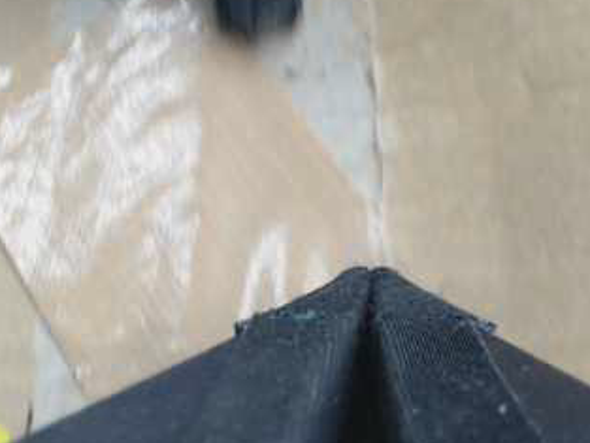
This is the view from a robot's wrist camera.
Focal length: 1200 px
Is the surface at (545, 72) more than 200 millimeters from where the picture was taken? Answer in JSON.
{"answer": false}
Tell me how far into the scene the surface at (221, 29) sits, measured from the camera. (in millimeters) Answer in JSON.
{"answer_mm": 179}
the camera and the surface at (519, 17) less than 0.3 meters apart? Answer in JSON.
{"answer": true}
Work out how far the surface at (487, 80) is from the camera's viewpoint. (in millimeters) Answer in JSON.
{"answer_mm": 167}
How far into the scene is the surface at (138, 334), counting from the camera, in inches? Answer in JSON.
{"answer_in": 6.1}
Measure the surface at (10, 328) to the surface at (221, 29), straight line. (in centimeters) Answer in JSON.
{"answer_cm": 5.4}
